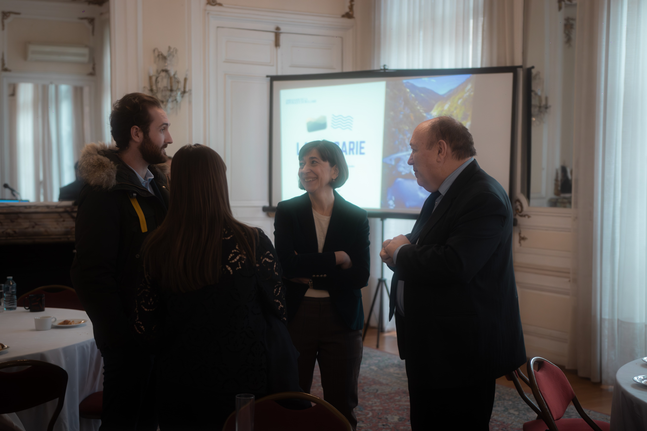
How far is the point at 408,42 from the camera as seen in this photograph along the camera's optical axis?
4852mm

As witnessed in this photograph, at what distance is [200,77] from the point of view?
4934 millimetres

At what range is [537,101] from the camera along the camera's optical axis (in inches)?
155

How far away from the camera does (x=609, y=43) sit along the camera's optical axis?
132 inches

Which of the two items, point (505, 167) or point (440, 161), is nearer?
point (440, 161)

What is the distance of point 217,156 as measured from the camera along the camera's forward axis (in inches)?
57.3

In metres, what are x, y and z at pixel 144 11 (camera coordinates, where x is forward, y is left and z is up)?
(4.73, 1.79, 2.05)

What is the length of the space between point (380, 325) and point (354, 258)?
2.85 metres

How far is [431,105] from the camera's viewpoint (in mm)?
4270

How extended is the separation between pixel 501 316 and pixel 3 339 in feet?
7.06

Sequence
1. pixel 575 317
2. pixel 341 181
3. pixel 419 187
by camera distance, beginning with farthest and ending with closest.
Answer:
pixel 419 187, pixel 575 317, pixel 341 181

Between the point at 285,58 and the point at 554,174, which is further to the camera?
the point at 285,58

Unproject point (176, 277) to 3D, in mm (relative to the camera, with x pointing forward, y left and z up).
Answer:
(1341, 417, -177)

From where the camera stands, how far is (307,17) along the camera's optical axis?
5199 mm

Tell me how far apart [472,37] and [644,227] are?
86.0 inches

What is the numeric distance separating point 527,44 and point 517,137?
0.79 metres

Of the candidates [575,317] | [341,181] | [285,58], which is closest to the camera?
[341,181]

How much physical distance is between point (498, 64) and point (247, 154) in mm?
2646

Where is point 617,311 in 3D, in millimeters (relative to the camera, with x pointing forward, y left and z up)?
(3338, -2083, -684)

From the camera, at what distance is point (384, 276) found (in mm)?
5004

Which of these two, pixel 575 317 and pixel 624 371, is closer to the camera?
pixel 624 371

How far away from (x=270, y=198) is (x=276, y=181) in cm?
19

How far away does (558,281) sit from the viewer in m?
3.82
